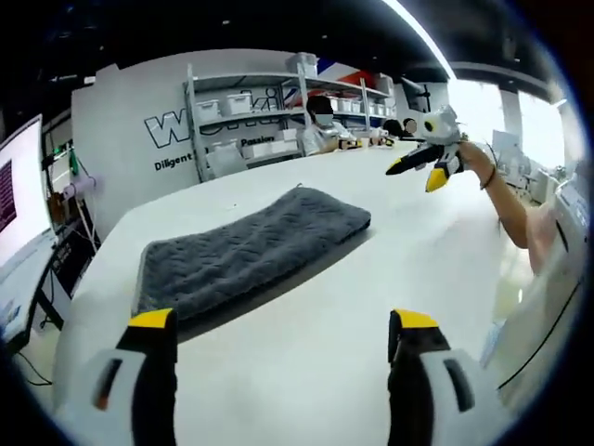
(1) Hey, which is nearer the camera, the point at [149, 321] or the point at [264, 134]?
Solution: the point at [149, 321]
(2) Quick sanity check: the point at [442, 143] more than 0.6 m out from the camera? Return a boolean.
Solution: false
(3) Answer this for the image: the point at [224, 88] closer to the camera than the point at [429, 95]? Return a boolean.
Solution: false
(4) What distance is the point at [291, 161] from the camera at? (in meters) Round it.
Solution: 1.2 m
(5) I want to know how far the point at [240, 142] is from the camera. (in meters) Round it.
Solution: 2.8 m
